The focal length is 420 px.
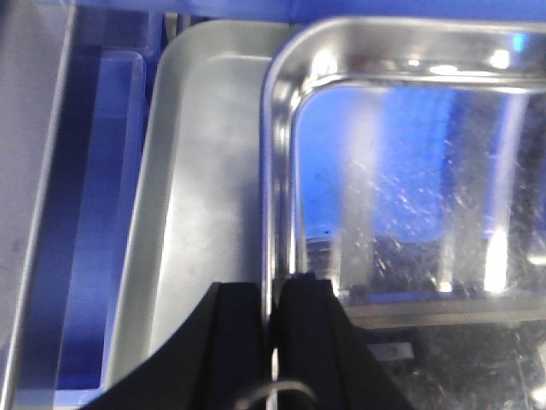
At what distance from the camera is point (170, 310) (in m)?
0.19

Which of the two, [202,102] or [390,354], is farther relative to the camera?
[202,102]

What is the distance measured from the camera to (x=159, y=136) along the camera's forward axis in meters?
0.20

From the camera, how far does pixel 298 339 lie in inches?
3.34

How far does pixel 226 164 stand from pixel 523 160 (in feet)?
0.43

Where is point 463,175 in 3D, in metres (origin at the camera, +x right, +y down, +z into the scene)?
(0.083, -0.004, 0.174)

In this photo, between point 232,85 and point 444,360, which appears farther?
point 232,85

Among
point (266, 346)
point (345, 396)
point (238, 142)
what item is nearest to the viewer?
point (345, 396)

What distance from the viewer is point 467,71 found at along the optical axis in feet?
0.57

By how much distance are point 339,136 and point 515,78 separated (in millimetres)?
79

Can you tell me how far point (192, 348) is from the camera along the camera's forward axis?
0.08 meters

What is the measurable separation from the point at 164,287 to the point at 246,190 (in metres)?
0.06

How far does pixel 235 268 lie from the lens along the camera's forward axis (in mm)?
198

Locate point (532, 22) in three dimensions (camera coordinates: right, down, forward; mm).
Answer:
(105, -63, 164)

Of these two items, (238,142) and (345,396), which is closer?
(345,396)

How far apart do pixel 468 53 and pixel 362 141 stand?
0.175 feet

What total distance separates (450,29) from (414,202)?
66 mm

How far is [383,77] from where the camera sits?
0.570 feet

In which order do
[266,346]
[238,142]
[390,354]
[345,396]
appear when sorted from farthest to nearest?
[238,142]
[390,354]
[266,346]
[345,396]

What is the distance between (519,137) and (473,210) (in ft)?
0.12

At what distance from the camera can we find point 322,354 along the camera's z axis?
0.08 m

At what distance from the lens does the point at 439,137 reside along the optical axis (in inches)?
6.85

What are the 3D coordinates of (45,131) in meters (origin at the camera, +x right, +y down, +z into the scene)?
(-0.080, -0.020, 0.159)
